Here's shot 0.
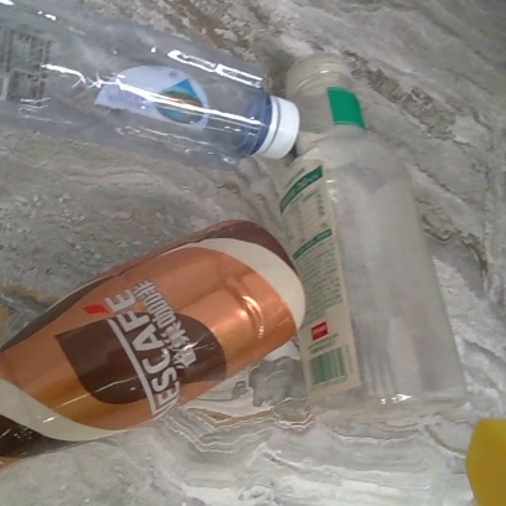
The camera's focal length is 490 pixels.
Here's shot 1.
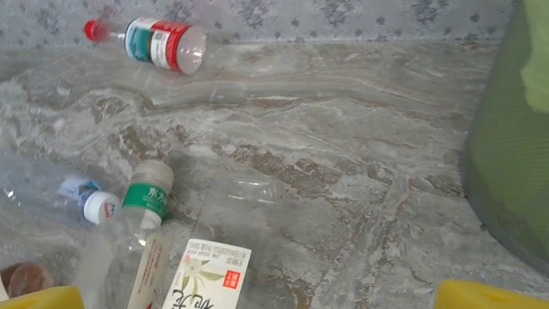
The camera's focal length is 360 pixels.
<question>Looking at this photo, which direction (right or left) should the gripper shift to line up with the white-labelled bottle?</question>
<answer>Left</answer>
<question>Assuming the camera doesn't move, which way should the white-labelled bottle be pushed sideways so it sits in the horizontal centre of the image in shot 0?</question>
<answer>Left</answer>
